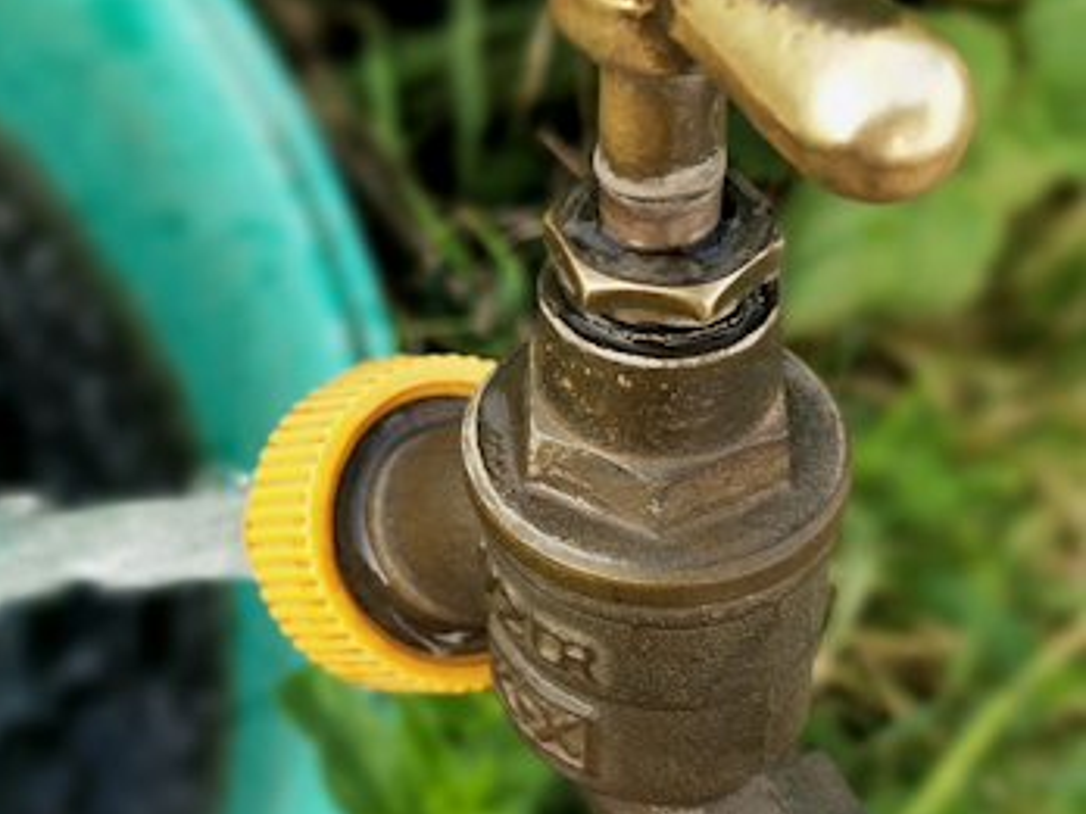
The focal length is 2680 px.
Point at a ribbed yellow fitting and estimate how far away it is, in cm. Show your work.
Location: (313, 528)
Endpoints: (341, 678), (344, 372)
Size in the image = sqrt((344 - 341)**2 + (678 - 372)**2) = 306 px
Actual size ~ 3.5 cm
Distance from the camera = focal length * actual size / size in the image = 2680 * 3.5 / 306 = 30.7 cm
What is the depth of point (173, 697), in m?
0.45
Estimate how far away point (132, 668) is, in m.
0.45
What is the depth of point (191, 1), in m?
0.41
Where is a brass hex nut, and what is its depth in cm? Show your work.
Location: (656, 475)
Endpoints: (525, 469), (791, 475)
Size in the image = sqrt((791 - 525)**2 + (475 - 469)**2) = 266 px
Actual size ~ 2.6 cm
Distance from the camera = focal length * actual size / size in the image = 2680 * 2.6 / 266 = 26.2 cm
